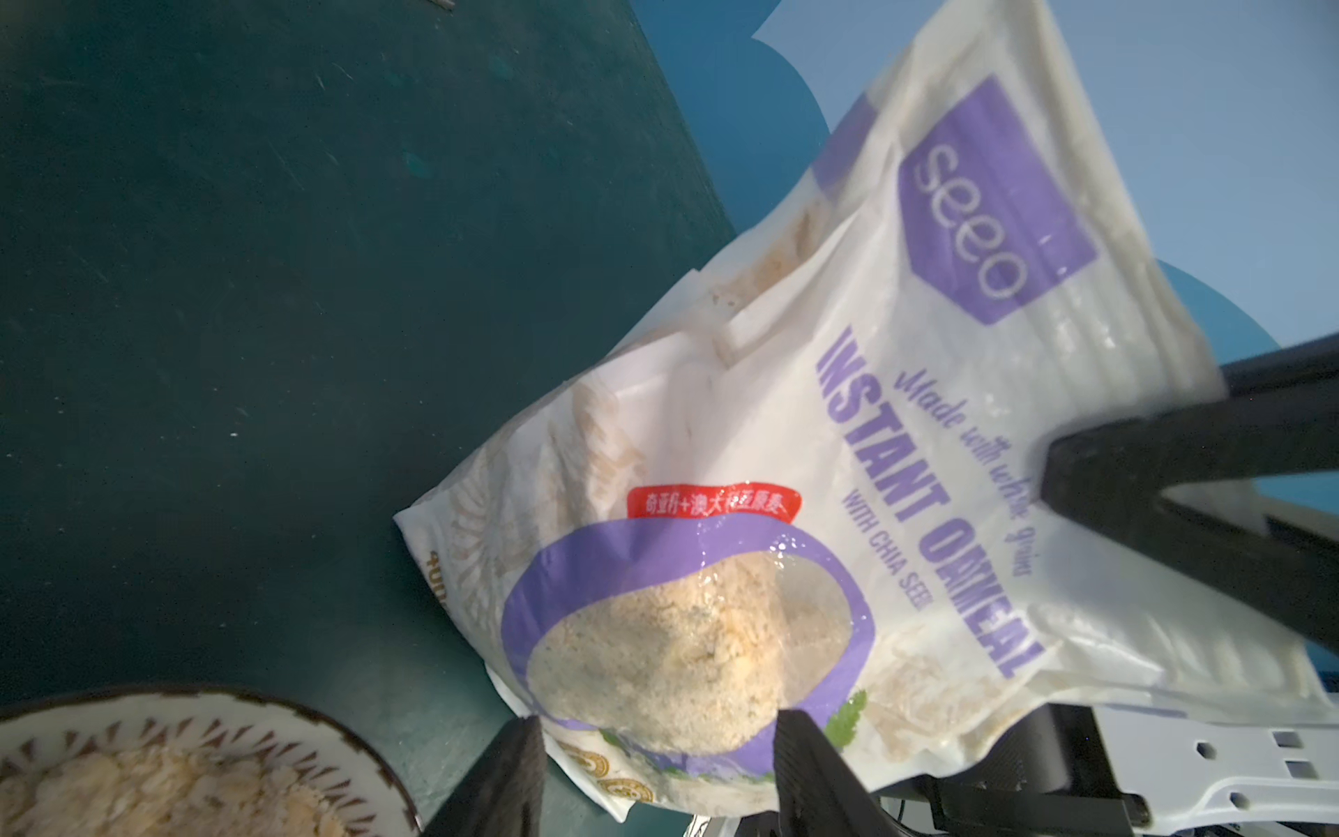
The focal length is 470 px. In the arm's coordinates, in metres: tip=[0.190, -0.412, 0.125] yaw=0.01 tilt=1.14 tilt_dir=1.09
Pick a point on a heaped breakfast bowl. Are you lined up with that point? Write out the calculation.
Heaped breakfast bowl: pixel (141, 759)
Where the gripper would land, going straight down: (435, 712)
Error right in the image: about -0.072 m
Error up in the image: about -0.006 m
Image right, in the arm's axes = (cos(yaw), sin(yaw)) = (cos(0.01), sin(0.01)) = (1.000, 0.010)
Image up, in the arm's axes = (-sin(yaw), cos(yaw)) = (-0.010, 1.000)
Move = error right * image right + error up * image up = -0.072 * (1.000, 0.010) + (-0.006) * (-0.010, 1.000) = (-0.072, -0.007) m
Goal = tip + move = (0.190, -0.412) + (-0.072, -0.007) = (0.118, -0.419) m
Length of the move = sqrt((-0.072)^2 + (-0.007)^2) = 0.072 m
Lined up (within 0.02 m)? 0.072 >= 0.02, so no
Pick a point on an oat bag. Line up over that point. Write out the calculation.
Oat bag: pixel (755, 527)
Where the gripper would land, going straight down: (435, 712)
Error right in the image: about 0.008 m
Error up in the image: about 0.034 m
Image right, in the arm's axes = (cos(yaw), sin(yaw)) = (cos(0.01), sin(0.01)) = (1.000, 0.010)
Image up, in the arm's axes = (-sin(yaw), cos(yaw)) = (-0.010, 1.000)
Move = error right * image right + error up * image up = 0.008 * (1.000, 0.010) + 0.034 * (-0.010, 1.000) = (0.008, 0.034) m
Goal = tip + move = (0.190, -0.412) + (0.008, 0.034) = (0.198, -0.378) m
Length of the move = sqrt(0.008^2 + 0.034^2) = 0.035 m
Lined up already (within 0.02 m)? 0.035 >= 0.02, so no
